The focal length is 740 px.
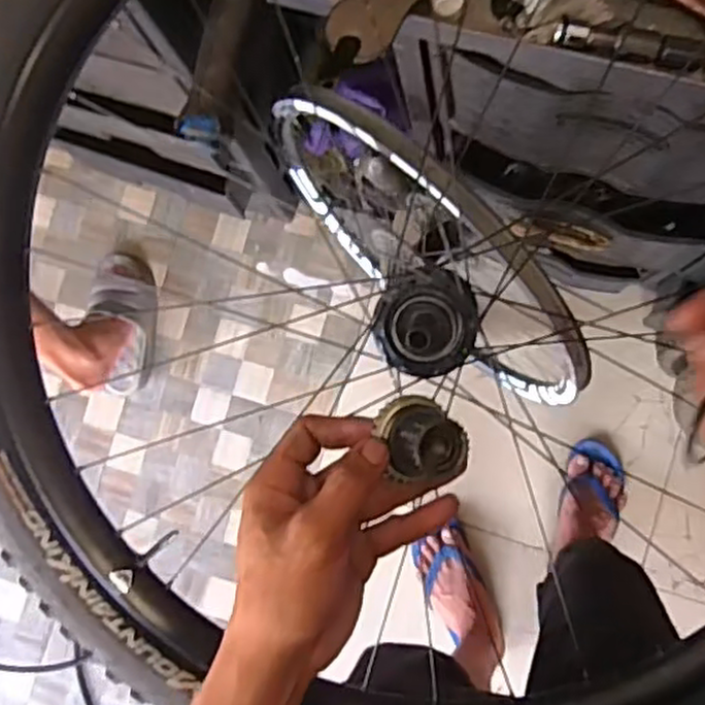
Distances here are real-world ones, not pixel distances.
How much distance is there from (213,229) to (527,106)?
34.44 inches

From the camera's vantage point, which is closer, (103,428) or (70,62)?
(70,62)

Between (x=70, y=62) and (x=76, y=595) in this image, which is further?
(x=76, y=595)

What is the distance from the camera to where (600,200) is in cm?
96.3

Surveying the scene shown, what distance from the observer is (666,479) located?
1.24 meters

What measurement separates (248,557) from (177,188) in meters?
0.92

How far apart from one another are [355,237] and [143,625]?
0.86 metres

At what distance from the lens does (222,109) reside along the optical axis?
50.9 centimetres

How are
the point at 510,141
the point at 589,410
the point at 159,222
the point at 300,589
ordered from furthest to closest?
the point at 159,222, the point at 589,410, the point at 510,141, the point at 300,589

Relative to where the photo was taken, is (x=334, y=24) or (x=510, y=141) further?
(x=510, y=141)

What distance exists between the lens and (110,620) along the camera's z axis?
1.874 feet

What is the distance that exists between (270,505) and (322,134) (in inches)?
32.91

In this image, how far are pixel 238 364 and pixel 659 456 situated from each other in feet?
2.53

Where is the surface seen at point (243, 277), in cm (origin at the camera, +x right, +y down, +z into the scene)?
(-20.5, -14.5, 143.2)

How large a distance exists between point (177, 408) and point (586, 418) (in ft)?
2.48

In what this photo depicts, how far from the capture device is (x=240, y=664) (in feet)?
1.21

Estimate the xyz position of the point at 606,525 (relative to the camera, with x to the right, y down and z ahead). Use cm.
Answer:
(43.4, 29.2, 124.9)

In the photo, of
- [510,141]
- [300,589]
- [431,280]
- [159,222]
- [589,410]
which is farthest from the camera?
[159,222]

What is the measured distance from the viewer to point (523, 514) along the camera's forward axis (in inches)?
53.34

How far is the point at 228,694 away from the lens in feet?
1.21

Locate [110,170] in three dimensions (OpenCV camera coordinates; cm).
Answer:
(-40.4, -30.8, 126.5)

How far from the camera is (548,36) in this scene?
500 mm

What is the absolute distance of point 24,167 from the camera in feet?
1.75
